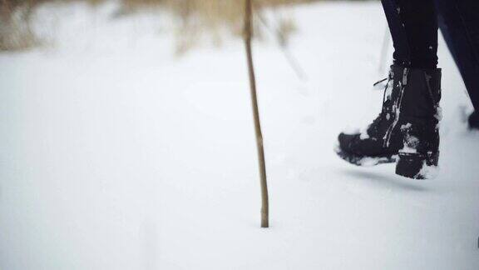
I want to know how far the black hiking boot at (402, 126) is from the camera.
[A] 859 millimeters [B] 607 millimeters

[A] 859 millimeters

